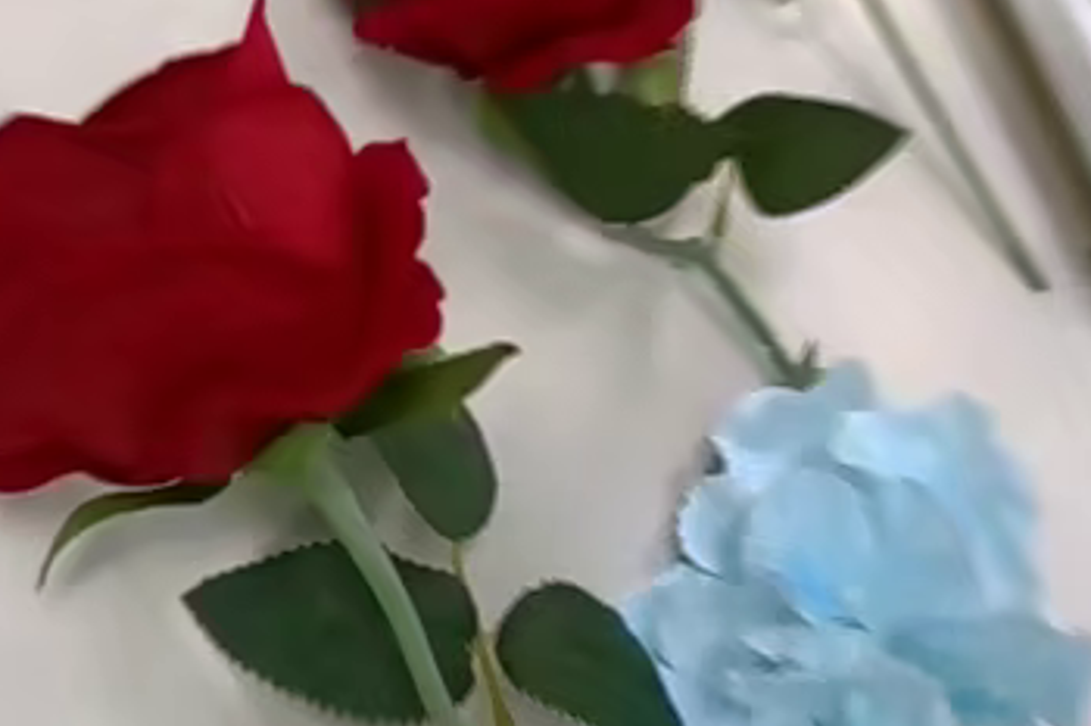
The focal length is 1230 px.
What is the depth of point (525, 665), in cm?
24.8
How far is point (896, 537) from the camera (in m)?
0.269
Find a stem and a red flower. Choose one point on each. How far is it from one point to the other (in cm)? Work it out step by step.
Stem: at (307, 462), depth: about 19.7 cm
Red flower: at (194, 269), depth: about 16.9 cm
Offset in the image plane: about 3.3 cm
Depth offset = 19.7 - 16.9 = 2.8 cm
Straight-line distance = sqrt(offset in the image plane^2 + depth offset^2) = sqrt(3.3^2 + 2.8^2) = 4.3 cm
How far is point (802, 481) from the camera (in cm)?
28.9
